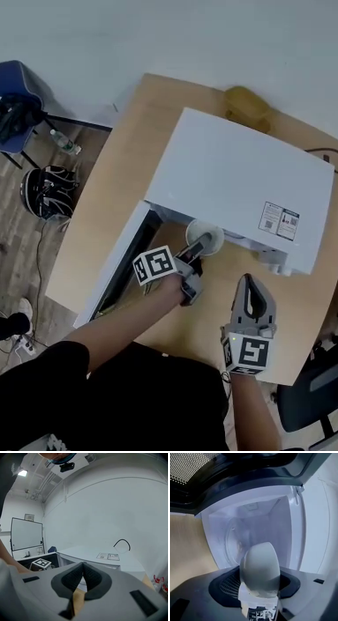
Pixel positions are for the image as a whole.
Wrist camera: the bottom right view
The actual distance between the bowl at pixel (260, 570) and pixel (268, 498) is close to 11.7 cm.
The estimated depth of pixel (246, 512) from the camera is 26.7 cm.
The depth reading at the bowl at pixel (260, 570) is 7.0 cm.
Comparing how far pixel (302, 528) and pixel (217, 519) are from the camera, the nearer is pixel (302, 528).
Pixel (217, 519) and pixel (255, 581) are 16.5 cm apart.
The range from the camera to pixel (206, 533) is 11.5 cm.
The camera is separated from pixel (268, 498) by 8.5 cm.
